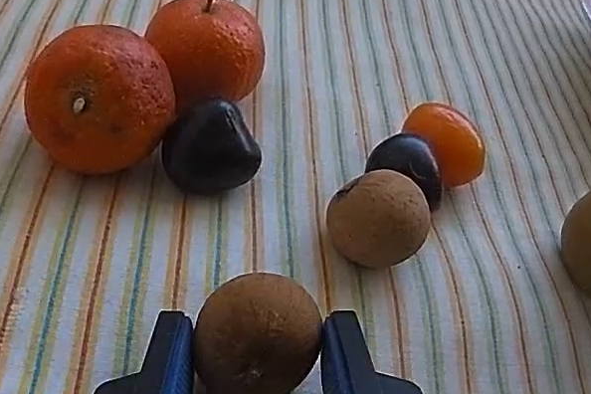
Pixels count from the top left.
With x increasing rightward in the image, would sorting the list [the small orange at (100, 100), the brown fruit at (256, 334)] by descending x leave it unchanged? no
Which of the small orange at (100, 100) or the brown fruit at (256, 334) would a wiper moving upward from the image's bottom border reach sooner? the brown fruit
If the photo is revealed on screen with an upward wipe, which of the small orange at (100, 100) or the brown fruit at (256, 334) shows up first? the brown fruit
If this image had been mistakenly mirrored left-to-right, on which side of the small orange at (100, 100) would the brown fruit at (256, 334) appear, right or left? left
